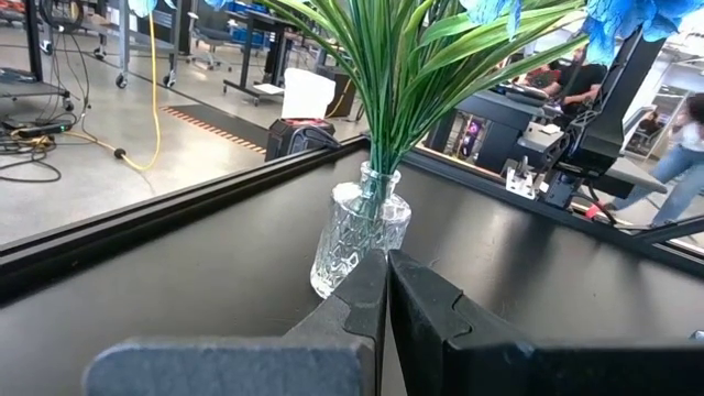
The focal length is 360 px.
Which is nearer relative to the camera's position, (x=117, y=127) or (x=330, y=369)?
(x=330, y=369)

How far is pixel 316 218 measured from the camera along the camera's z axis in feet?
1.303

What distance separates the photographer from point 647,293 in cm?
44.3

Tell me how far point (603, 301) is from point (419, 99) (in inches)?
13.64

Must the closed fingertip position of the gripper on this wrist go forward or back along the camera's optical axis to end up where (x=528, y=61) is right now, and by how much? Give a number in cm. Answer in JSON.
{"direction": "forward", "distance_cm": 7.5}

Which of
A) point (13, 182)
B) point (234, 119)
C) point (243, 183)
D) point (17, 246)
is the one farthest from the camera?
point (234, 119)

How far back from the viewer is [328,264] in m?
0.274

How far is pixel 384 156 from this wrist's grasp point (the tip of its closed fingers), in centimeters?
14.6

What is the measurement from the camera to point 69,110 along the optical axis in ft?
8.511

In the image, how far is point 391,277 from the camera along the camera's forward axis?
8.8 centimetres

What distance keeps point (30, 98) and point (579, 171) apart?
138.47 inches

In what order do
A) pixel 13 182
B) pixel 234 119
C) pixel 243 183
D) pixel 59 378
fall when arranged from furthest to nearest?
1. pixel 234 119
2. pixel 13 182
3. pixel 243 183
4. pixel 59 378

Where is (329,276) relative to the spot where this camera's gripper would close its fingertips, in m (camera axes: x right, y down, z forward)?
(-0.030, 0.039, 0.165)

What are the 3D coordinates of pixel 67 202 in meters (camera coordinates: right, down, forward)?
(-1.347, 0.007, 1.650)

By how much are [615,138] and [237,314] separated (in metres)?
0.586

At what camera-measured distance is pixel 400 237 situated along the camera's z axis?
0.277 metres

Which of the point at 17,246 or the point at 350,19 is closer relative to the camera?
the point at 350,19

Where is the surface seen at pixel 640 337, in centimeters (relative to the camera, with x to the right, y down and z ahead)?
(28.5, 13.5, 35.1)

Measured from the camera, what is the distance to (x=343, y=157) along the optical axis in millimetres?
604

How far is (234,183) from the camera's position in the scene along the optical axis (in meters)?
0.392

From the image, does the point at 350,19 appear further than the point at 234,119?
No

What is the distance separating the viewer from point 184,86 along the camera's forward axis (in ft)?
12.796

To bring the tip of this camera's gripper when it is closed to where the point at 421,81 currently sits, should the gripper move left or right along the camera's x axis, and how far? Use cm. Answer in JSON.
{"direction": "right", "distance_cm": 2.8}

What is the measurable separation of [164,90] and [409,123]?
4.088m

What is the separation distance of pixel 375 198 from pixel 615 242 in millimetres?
523

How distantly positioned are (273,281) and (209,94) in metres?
4.099

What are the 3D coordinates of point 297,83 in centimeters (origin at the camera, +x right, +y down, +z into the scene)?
(-47.8, -98.0, 294.8)
